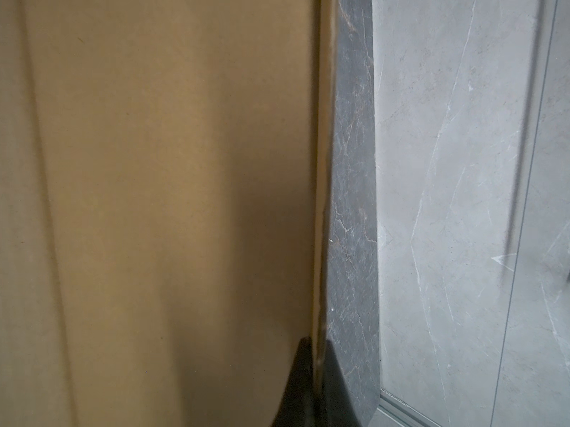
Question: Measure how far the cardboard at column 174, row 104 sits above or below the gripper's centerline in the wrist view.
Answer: Up: 3.2 in.

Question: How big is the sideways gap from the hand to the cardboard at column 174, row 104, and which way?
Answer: Left: 2.4 in.

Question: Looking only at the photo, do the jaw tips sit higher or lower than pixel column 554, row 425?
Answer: Higher.

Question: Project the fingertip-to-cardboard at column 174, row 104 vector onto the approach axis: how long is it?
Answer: 1.7 in.

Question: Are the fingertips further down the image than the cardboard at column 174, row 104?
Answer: Yes.

